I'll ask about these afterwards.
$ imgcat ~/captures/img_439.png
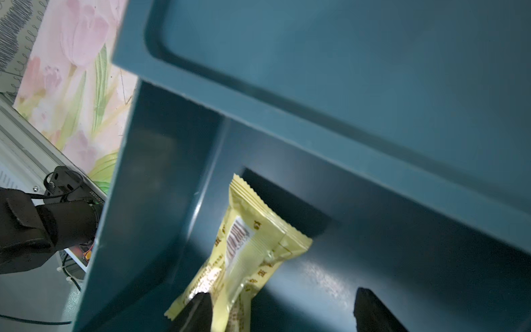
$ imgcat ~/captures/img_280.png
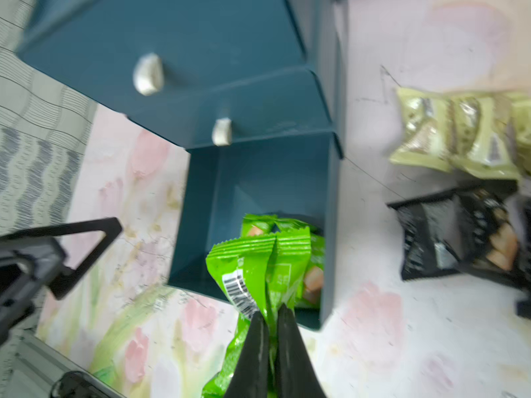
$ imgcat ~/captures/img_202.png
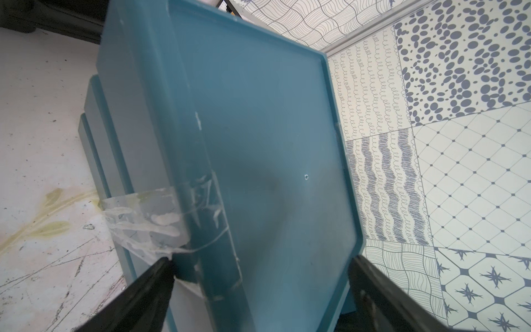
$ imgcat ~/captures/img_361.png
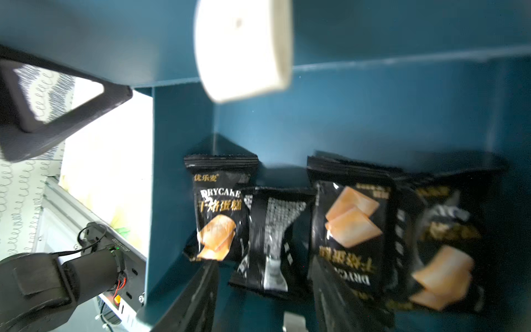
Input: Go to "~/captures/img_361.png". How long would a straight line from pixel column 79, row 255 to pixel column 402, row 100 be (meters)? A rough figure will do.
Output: 0.54
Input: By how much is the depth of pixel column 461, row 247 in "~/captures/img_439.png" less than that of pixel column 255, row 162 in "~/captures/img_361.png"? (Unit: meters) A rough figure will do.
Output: 0.05
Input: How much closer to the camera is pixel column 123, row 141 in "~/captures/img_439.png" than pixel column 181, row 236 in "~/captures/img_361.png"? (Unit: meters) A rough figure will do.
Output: 0.05
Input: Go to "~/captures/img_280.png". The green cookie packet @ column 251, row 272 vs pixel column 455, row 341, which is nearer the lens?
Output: green cookie packet @ column 251, row 272
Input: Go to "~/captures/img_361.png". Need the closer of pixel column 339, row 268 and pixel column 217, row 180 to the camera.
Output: pixel column 339, row 268
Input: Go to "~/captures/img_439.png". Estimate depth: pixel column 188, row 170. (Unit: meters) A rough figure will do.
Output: 0.12
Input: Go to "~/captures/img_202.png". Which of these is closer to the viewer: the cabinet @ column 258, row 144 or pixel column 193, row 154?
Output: pixel column 193, row 154
